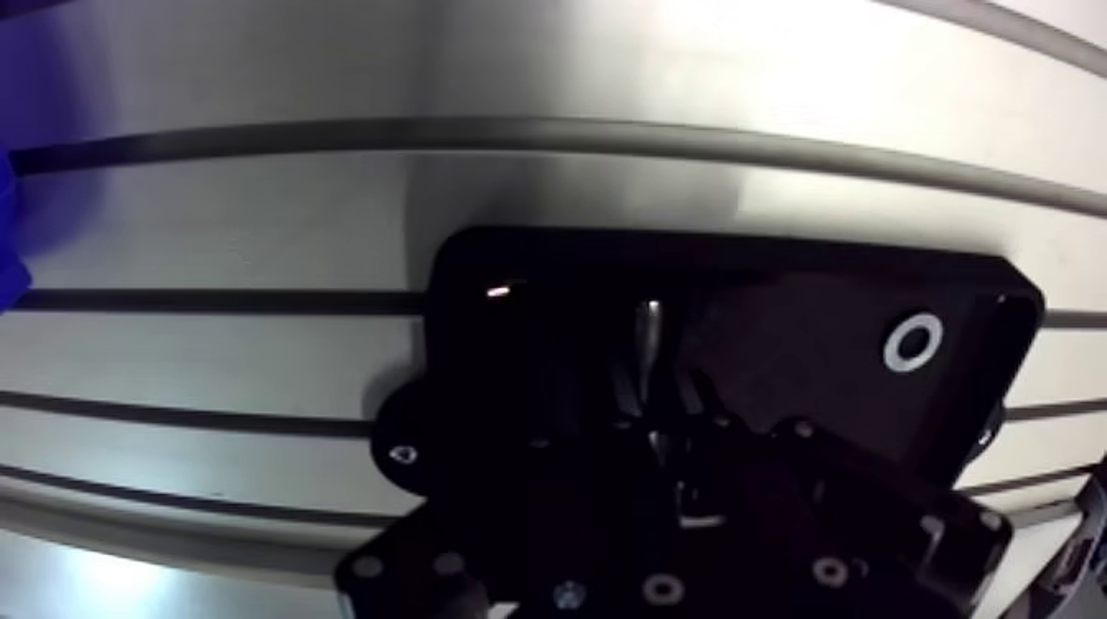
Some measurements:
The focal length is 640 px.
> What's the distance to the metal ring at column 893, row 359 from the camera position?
18 cm
